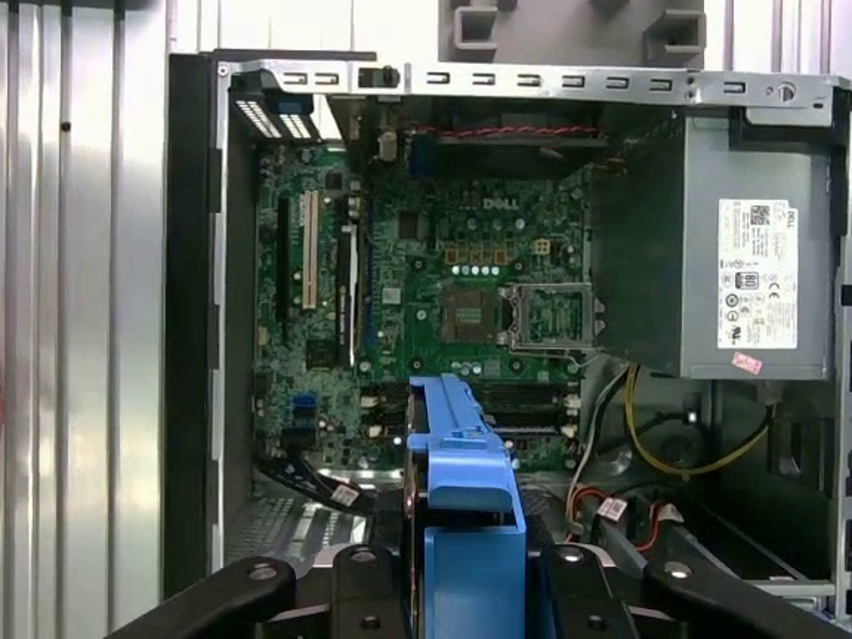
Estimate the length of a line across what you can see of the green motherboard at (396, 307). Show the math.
Physical size ≈ 24.4 cm
Endpoints: (258, 306), (594, 309)
Size in pixels = sqrt((594 - 258)^2 + (309 - 306)^2) = 336 px
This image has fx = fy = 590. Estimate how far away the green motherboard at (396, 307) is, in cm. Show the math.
Distance from the camera = focal length * physical size / size in pixels = 590 * 24.4 / 336 = 42.8 cm
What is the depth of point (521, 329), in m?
0.434
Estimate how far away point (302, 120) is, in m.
0.377
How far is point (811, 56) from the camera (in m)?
0.466
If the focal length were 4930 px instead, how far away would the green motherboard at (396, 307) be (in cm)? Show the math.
Distance from the camera = focal length * physical size / size in pixels = 4930 * 24.4 / 336 = 358.0 cm
